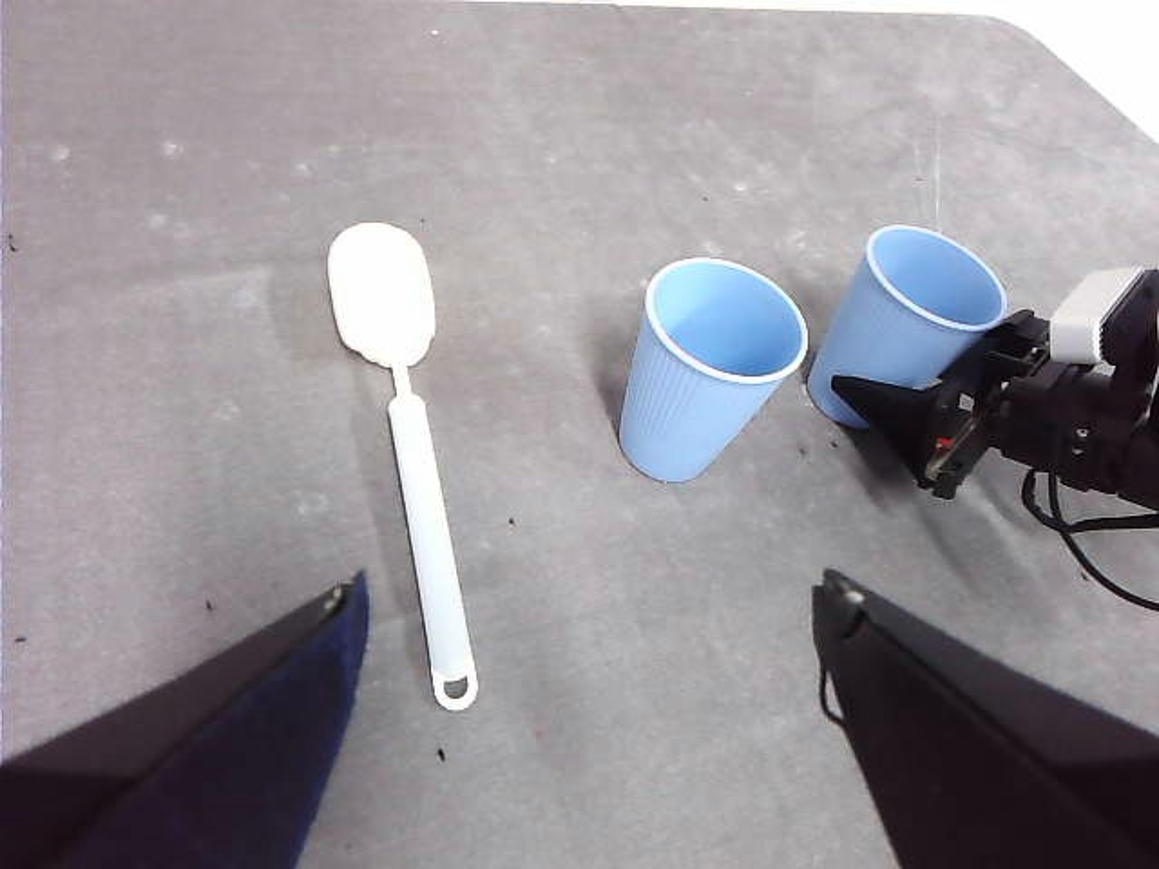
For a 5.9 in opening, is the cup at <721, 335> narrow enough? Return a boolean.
True
